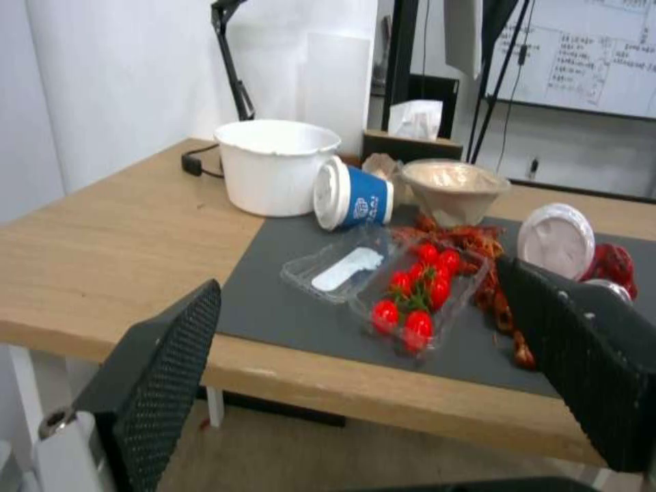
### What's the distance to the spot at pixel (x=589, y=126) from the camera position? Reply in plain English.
The spot at pixel (x=589, y=126) sits 104.5 in from the camera.

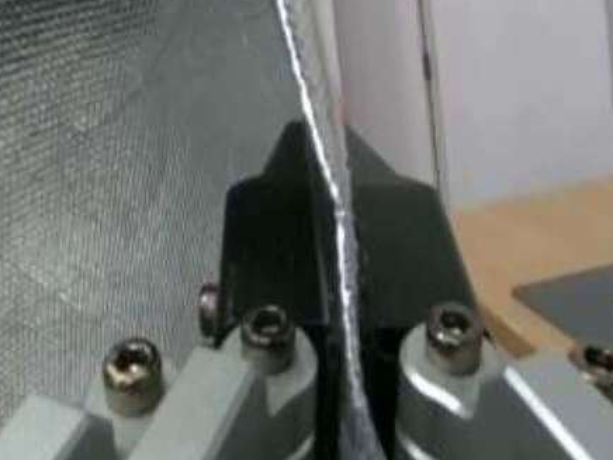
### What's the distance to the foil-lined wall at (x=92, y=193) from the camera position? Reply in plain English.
The foil-lined wall at (x=92, y=193) sits 6.3 in from the camera.

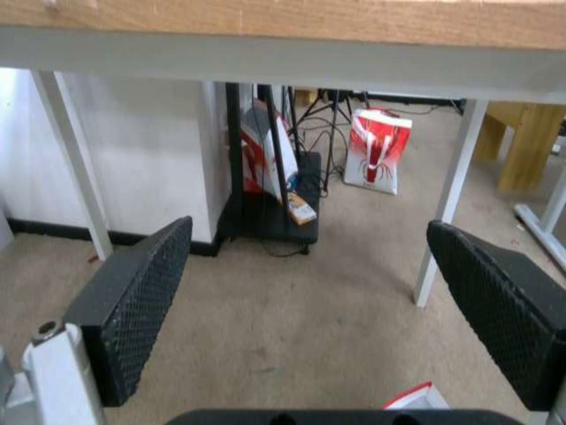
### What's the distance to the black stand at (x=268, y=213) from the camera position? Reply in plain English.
The black stand at (x=268, y=213) sits 48.8 in from the camera.

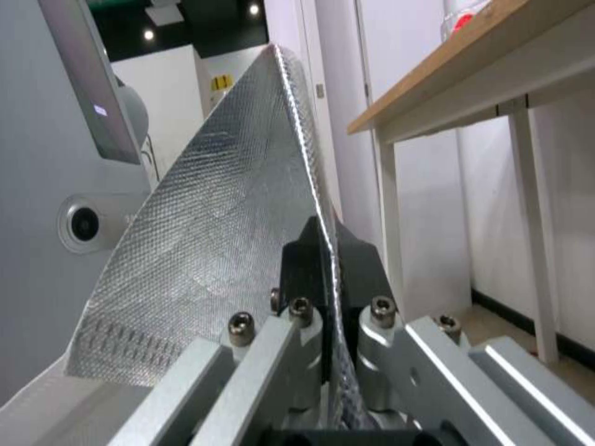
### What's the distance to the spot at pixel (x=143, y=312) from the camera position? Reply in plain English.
The spot at pixel (x=143, y=312) sits 5.9 in from the camera.

